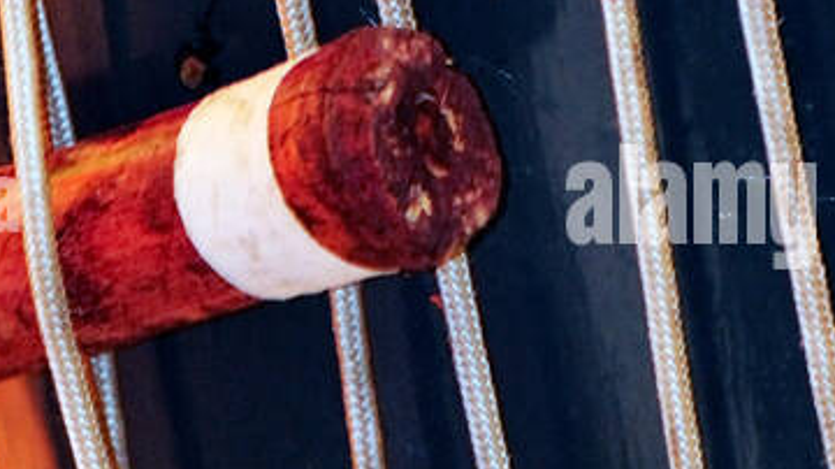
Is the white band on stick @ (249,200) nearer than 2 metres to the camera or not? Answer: Yes
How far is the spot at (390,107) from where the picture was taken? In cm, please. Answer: 95.4 centimetres
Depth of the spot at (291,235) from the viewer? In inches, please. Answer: 37.7 inches
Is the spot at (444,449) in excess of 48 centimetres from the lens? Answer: Yes
